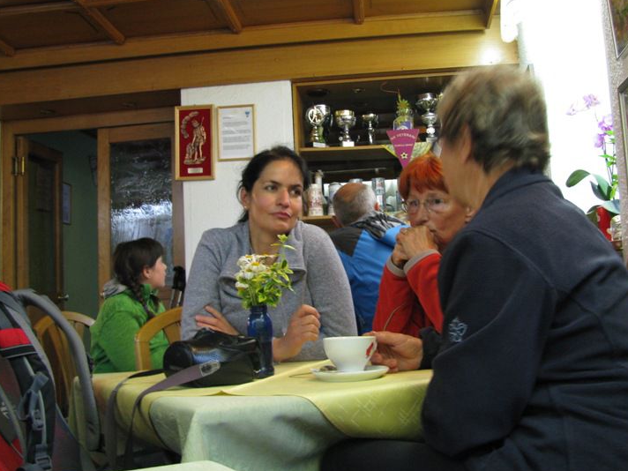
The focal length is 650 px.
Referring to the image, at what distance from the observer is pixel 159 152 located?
4.89 meters

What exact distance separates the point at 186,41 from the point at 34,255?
2078 mm

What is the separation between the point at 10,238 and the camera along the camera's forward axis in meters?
4.87

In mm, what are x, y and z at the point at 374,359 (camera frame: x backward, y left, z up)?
(-1344, -125, -255)

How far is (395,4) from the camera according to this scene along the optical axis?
4108mm

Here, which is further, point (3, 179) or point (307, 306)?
point (3, 179)

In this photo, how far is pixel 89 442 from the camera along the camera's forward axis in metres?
1.58

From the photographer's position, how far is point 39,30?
424cm

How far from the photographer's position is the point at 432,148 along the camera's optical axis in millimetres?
4370

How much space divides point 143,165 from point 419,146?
6.74 feet

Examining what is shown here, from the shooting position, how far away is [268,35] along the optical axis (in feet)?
14.3

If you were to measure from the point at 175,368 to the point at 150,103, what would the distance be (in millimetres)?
3819

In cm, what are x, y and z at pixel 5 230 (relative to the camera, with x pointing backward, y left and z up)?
(-487, 228, 4)

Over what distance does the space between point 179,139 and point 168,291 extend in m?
1.09

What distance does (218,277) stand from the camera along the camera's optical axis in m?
1.92

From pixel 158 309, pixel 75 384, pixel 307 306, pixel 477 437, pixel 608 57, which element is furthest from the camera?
pixel 158 309

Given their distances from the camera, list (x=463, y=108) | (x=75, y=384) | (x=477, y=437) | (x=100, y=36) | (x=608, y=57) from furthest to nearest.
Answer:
(x=100, y=36), (x=608, y=57), (x=75, y=384), (x=463, y=108), (x=477, y=437)

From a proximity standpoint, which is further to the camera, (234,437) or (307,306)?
(307,306)

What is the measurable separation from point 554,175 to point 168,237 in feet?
8.89

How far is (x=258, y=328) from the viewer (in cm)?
140

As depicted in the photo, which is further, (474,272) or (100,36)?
(100,36)

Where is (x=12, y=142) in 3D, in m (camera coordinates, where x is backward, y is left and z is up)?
(-4.99, 2.29, 0.71)

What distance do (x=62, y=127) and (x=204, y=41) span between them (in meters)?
1.38
